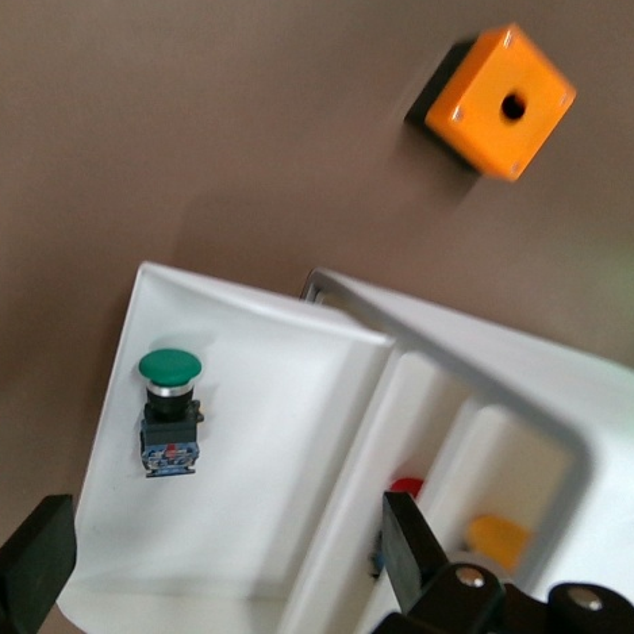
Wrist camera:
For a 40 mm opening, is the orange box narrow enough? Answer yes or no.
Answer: No.
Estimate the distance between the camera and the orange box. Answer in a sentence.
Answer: The range from the camera to the orange box is 370 mm.
